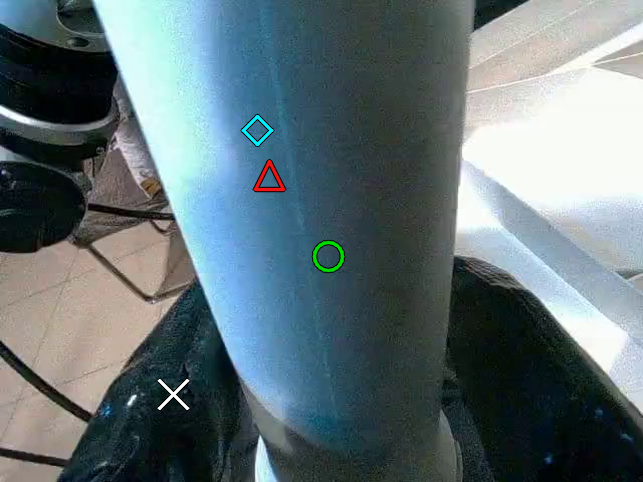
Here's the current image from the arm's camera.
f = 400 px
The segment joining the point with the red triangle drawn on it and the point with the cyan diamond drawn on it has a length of 0.2 inches.
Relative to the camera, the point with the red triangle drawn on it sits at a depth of 1.8 inches.
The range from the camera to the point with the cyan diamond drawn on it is 1.7 inches.
